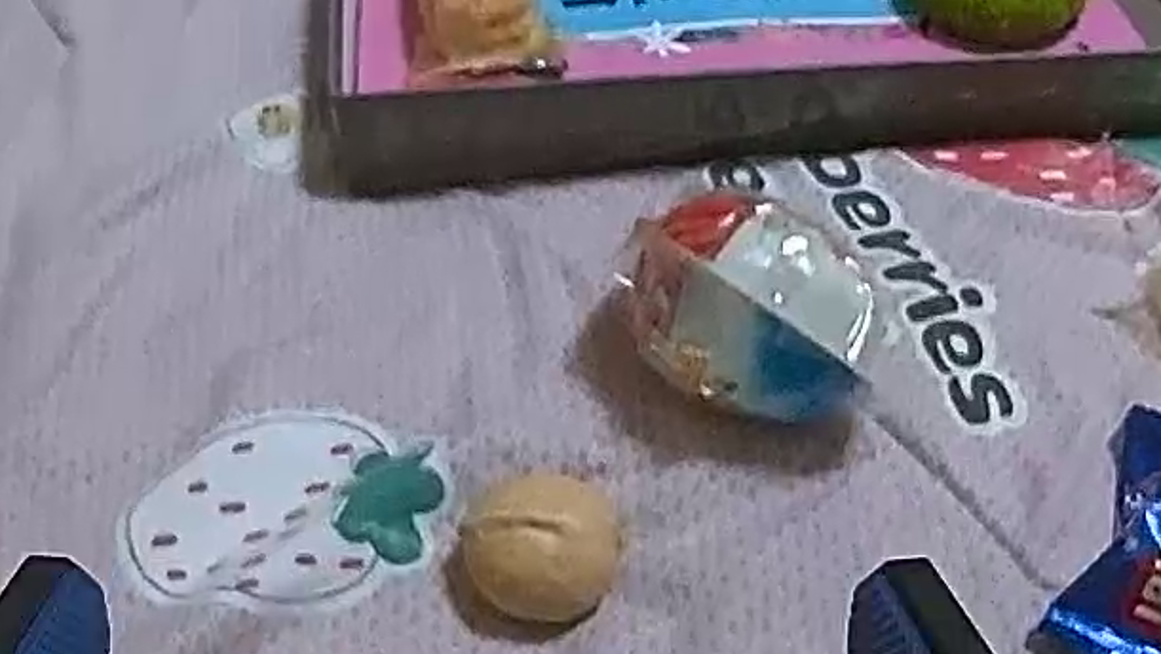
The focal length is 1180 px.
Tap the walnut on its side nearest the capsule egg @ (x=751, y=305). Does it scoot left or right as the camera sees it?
left

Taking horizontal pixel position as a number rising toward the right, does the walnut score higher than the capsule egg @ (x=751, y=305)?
no

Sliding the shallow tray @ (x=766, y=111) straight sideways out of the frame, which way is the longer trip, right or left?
left

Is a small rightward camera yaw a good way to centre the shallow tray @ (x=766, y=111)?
yes

